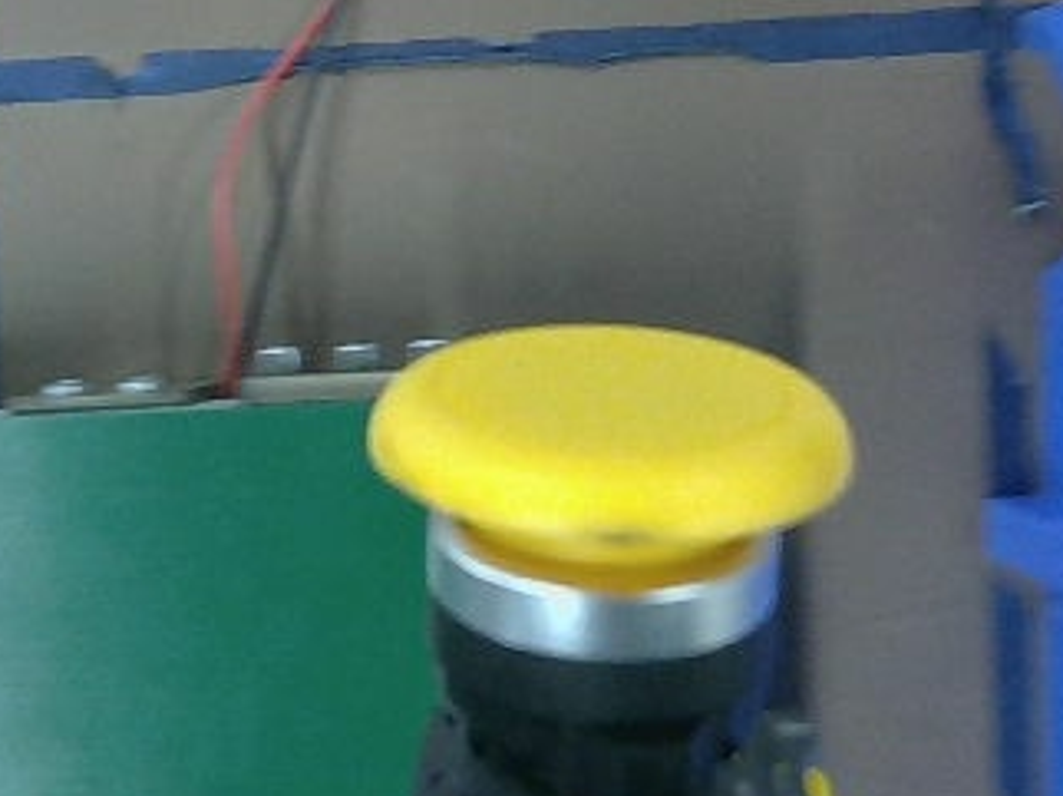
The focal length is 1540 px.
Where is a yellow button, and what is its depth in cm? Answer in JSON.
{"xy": [595, 447], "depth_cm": 12.7}
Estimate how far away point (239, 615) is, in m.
0.290
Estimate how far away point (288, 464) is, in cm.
28.8
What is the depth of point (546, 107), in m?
0.354
